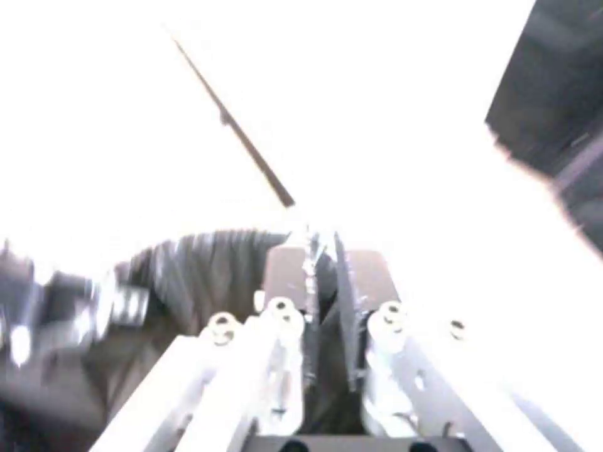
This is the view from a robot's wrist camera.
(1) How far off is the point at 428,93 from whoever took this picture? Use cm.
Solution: 47.9 cm
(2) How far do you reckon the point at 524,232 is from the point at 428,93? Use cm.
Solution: 20.8 cm
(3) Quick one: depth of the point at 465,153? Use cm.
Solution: 45.9 cm
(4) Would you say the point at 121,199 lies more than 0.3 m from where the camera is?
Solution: yep
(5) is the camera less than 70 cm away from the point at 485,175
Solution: yep
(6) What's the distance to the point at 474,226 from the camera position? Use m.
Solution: 0.472 m
